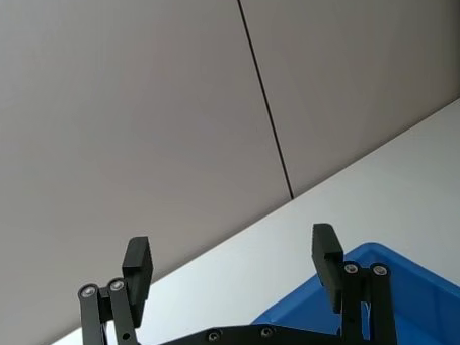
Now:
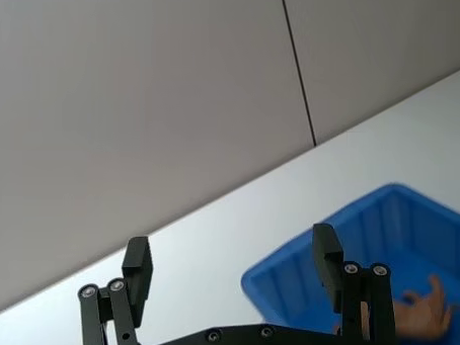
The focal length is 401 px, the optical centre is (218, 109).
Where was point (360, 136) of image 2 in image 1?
[335, 187]
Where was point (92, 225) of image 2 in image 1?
[60, 295]
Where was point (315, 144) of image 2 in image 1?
[292, 197]
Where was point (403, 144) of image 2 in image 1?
[378, 195]
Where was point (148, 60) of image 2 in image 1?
[120, 120]
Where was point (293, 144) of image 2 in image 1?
[269, 198]
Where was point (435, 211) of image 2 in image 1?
[412, 273]
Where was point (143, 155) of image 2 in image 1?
[115, 217]
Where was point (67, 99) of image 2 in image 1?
[35, 163]
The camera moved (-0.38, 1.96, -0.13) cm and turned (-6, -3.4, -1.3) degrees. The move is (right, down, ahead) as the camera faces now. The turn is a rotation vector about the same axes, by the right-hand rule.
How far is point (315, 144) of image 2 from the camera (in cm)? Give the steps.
Match in image 1: (292, 197)
Lens distortion: small
With the camera's turn undone = (292, 197) rotated by (6, 3.4, 1.3) degrees = (314, 157)
Disparity in y = 157 - 144 = 13 px
Pixels from centre = 157 - 109 = 48 px
Depth = (focal length * move down - pixels from centre * move ahead) / disparity = (401 * 1.96 - 48 * (-0.13)) / 13 = (785.96 - (-6.24)) / 13 = 792.2 / 13 = 60.9 cm
